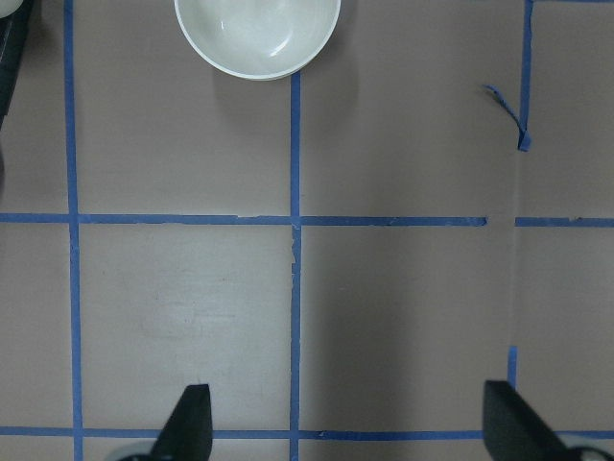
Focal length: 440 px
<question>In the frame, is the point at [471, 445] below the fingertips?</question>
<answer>Yes.</answer>
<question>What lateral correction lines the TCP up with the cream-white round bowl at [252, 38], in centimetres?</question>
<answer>7.4 centimetres to the left.</answer>
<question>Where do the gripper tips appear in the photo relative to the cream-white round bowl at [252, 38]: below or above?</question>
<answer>The gripper tips appear below the cream-white round bowl at [252, 38] in the photo.</answer>
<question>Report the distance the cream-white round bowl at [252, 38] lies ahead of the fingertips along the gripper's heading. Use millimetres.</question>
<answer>About 330 millimetres along the axis.</answer>
